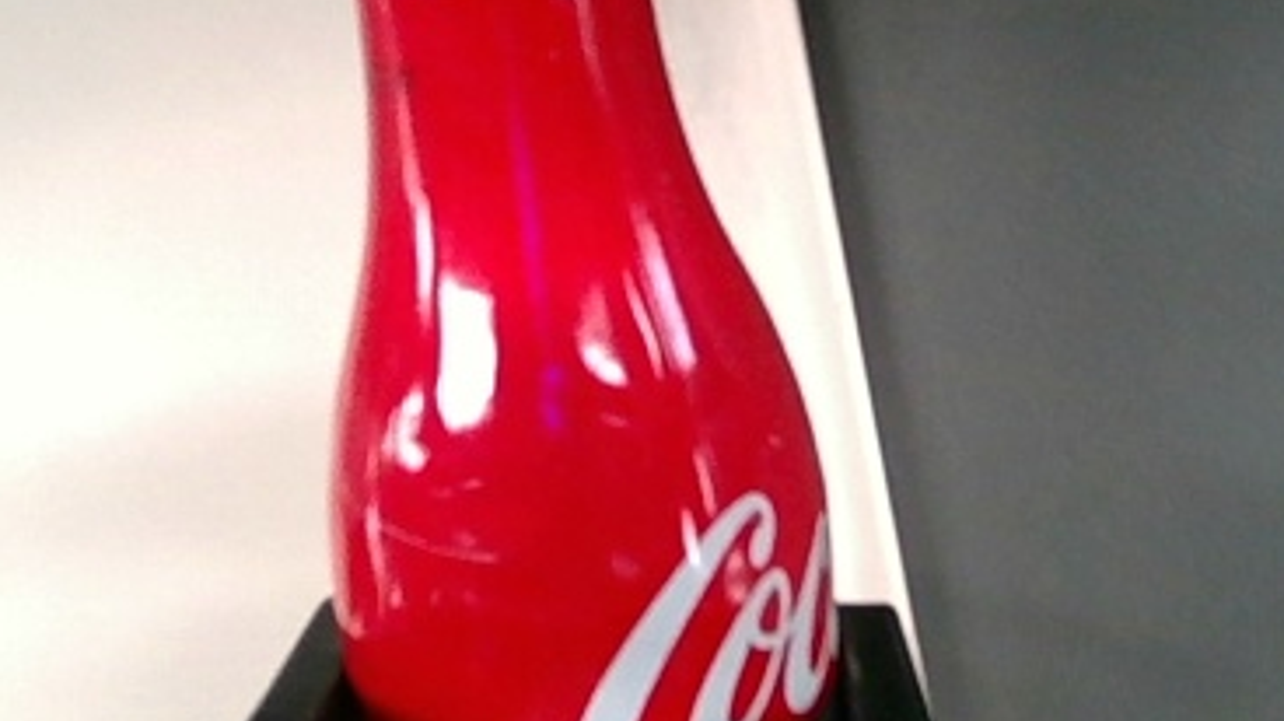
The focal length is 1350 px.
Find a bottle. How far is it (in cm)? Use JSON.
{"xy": [579, 491], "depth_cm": 11.1}
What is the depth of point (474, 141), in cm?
11.0
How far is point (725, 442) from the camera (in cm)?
11.5
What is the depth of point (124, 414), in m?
0.316
